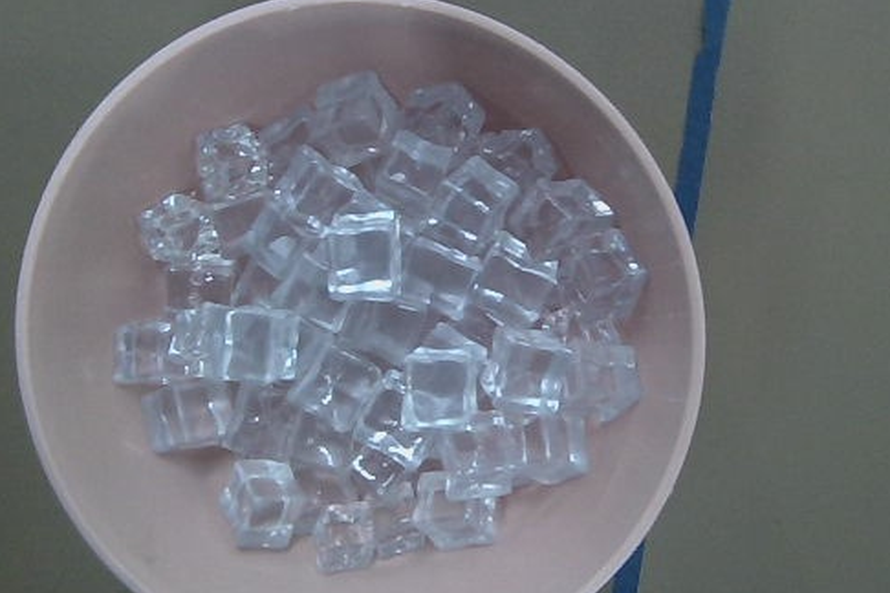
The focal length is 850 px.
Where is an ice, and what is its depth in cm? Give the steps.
Location: (189, 412)
Endpoints: (145, 421), (228, 409)
Apparent span = sqrt((228 - 145)^2 + (421 - 409)^2) = 84 px
Real span ≈ 2.9 cm
Distance = focal length * real span / apparent span = 850 * 2.9 / 84 = 29.3 cm
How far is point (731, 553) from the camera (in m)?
0.342
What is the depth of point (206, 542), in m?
0.287
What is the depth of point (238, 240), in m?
0.298
